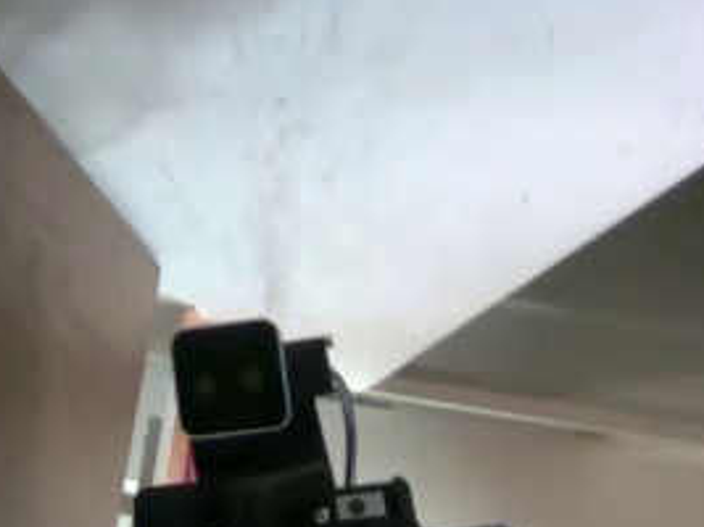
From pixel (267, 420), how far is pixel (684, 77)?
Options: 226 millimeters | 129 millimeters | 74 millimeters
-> 226 millimeters
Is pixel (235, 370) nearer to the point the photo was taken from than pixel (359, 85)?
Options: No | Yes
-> Yes
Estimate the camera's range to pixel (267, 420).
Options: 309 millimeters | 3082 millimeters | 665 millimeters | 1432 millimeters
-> 309 millimeters
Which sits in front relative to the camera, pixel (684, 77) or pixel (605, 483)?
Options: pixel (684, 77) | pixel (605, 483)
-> pixel (684, 77)
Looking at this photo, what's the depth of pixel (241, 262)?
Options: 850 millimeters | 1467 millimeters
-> 850 millimeters
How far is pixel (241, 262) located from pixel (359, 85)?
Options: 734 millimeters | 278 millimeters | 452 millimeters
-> 452 millimeters
